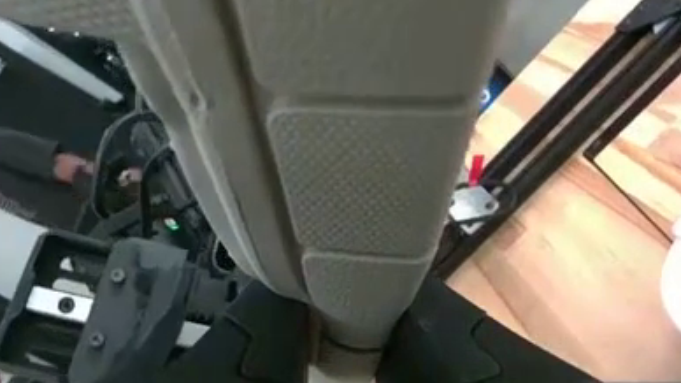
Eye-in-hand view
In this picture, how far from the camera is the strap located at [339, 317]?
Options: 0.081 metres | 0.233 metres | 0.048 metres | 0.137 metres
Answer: 0.081 metres
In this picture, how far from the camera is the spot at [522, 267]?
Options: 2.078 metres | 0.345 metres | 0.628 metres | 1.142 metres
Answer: 0.628 metres
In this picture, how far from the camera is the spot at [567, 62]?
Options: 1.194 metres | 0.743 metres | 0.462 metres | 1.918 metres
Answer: 0.743 metres
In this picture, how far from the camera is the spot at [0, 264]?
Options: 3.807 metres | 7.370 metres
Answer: 3.807 metres
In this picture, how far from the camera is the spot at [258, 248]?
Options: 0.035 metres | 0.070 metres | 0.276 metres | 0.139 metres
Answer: 0.070 metres
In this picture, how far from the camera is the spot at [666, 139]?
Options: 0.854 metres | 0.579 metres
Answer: 0.579 metres
